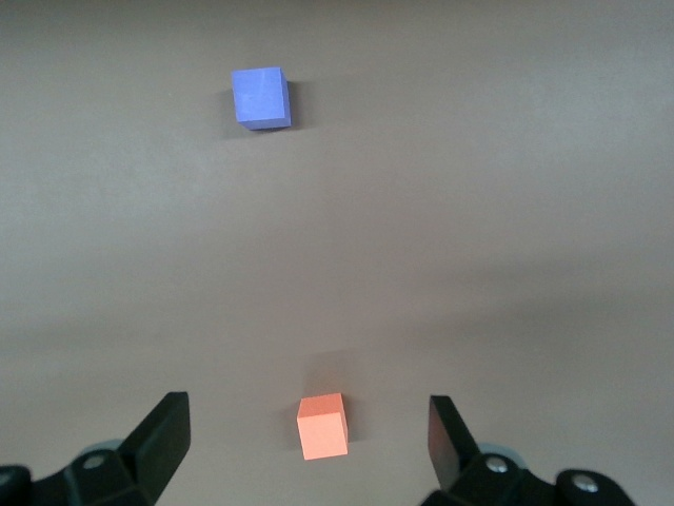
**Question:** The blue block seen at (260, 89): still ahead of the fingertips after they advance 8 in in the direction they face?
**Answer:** yes

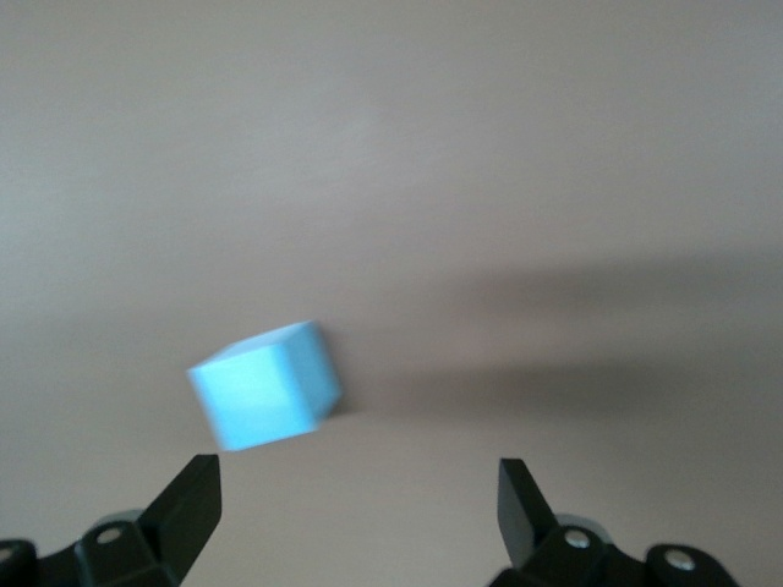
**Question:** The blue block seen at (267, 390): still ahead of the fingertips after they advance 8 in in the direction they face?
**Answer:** no

